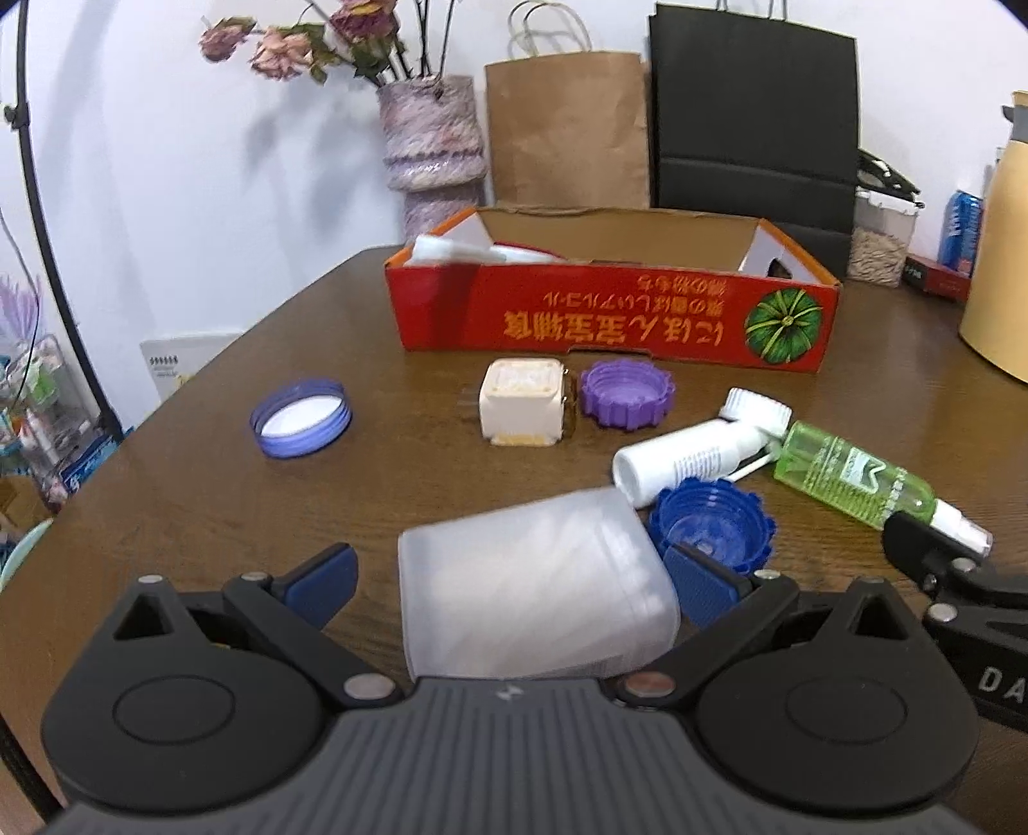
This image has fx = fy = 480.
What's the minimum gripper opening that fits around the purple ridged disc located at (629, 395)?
That'd be about 5.3 centimeters.
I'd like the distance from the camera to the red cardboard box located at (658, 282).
About 29.2 centimeters.
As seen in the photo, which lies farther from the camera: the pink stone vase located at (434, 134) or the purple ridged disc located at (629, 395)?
The pink stone vase lies farther out.
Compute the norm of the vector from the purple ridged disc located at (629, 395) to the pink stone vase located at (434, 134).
I'd say 43.2 centimeters.
